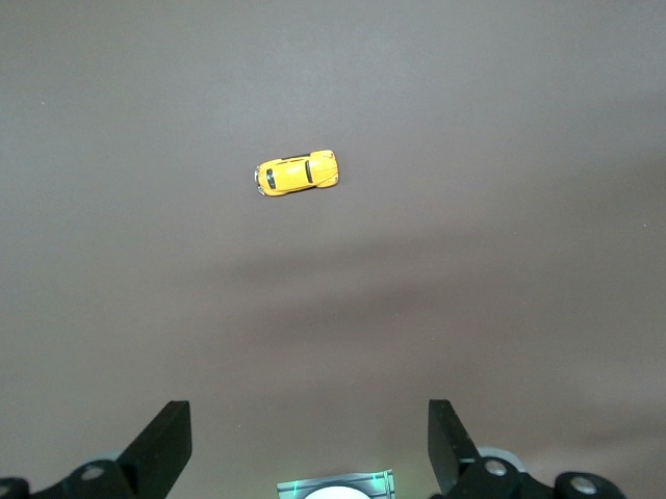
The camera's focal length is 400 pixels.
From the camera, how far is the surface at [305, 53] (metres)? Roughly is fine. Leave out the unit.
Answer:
0.51
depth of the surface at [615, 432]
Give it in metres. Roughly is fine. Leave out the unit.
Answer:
0.66
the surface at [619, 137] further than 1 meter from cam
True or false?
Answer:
false
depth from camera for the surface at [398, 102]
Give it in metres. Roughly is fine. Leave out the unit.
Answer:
0.53
